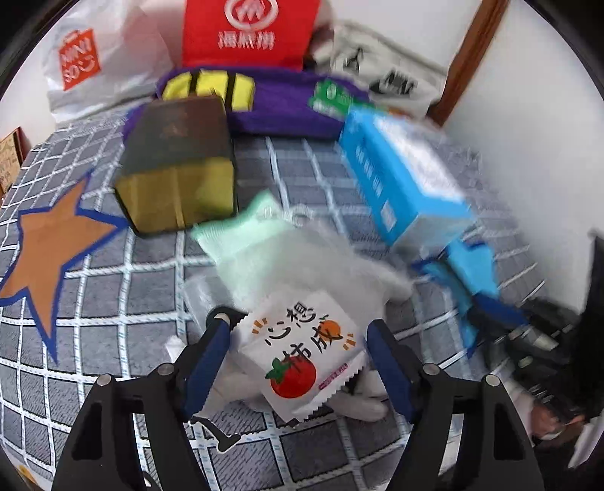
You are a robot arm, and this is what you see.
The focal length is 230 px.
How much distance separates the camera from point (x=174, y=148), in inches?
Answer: 4.5 in
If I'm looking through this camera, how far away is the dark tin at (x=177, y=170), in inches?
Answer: 4.4 in
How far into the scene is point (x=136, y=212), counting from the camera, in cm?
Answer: 12.5 cm
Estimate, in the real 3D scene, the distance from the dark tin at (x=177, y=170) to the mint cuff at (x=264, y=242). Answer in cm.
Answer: 7.2 cm
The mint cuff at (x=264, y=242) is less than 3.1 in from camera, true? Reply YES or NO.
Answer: NO
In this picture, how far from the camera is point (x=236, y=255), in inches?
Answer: 5.8 in
